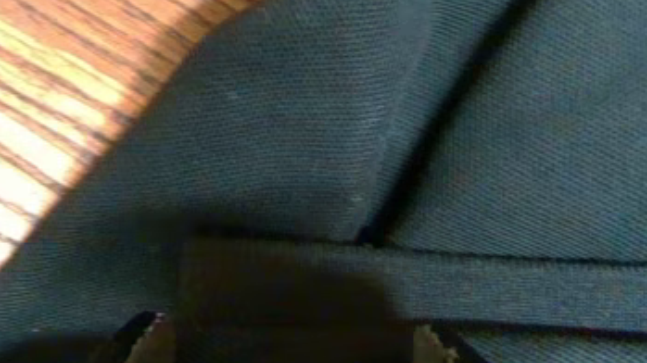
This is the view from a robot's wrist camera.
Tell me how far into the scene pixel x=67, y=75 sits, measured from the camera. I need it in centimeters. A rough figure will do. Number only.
11
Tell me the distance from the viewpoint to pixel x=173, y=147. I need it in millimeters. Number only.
100
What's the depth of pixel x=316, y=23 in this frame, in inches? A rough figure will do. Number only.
4
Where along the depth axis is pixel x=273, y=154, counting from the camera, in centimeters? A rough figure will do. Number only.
10
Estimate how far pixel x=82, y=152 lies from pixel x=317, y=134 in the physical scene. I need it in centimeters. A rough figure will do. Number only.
5
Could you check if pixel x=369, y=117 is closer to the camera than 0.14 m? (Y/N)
Y
